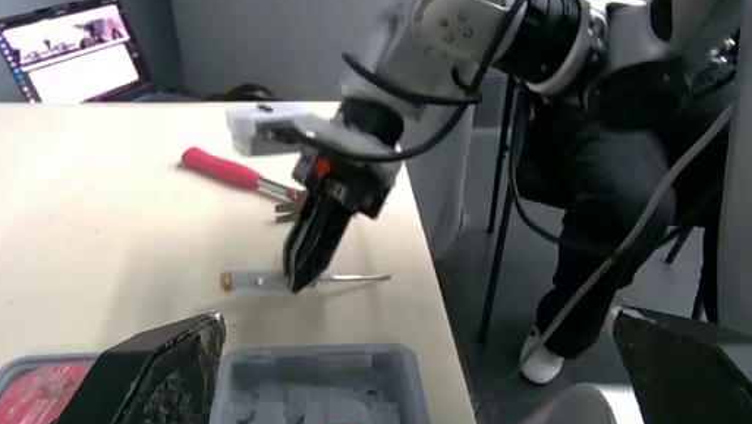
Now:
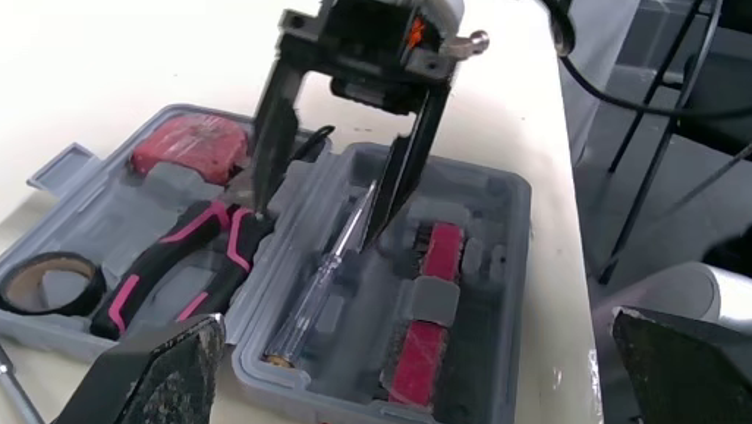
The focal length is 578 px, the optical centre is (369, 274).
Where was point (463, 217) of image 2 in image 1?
[361, 414]
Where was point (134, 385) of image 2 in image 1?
on the gripper
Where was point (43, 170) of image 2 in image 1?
out of view
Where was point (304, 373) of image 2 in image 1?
out of view
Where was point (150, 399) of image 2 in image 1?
on the gripper
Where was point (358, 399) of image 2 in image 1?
out of view
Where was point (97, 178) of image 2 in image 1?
out of view
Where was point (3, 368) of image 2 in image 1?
out of view
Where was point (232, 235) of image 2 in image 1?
out of view
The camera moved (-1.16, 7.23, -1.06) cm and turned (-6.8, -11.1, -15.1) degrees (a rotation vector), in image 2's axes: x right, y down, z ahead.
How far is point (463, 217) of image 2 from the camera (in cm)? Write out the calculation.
In image 1: (361, 414)
Lens distortion: small
Without the rotation = (361, 414) rotated by (6.8, 11.1, 15.1) degrees = (445, 353)
Disparity in y = 353 − 217 = 136 px
Pixels from centre = 353 − 274 = 79 px
Depth = (focal length × move down − pixels from centre × move ahead) / disparity = (578 × 7.23 − 79 × (-1.06)) / 136 = (4178.94 − (-83.74)) / 136 = 4262.68 / 136 = 31.3 cm
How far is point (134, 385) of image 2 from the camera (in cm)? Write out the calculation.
In image 1: it moves with the camera, so can't triangulate
Estimated depth ≈ 6.8 cm
